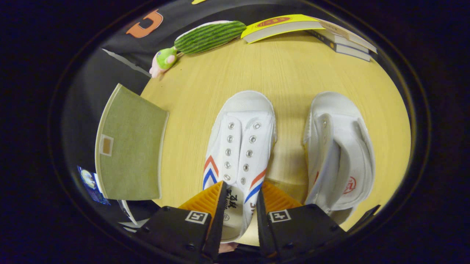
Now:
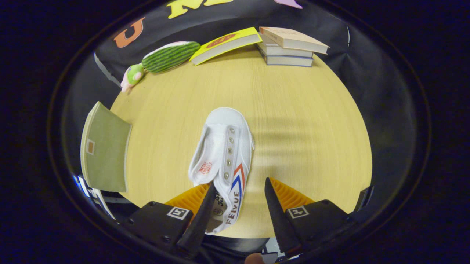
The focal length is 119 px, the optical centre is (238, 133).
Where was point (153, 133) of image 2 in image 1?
[211, 119]
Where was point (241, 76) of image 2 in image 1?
[312, 58]
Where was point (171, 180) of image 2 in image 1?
hidden
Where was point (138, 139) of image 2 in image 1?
[184, 128]
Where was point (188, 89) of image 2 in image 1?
[252, 66]
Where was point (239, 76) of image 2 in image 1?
[310, 58]
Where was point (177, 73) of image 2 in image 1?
[226, 52]
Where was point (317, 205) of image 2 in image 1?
on the gripper
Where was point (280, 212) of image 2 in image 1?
on the gripper
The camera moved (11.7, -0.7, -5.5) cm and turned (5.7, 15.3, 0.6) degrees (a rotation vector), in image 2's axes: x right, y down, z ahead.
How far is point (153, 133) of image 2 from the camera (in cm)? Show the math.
In image 1: (211, 119)
Lens distortion: too large to triangulate
Estimated depth ≈ 25.5 cm
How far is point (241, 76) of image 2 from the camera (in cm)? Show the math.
In image 1: (312, 58)
Lens distortion: too large to triangulate
Estimated depth ≈ 30.7 cm
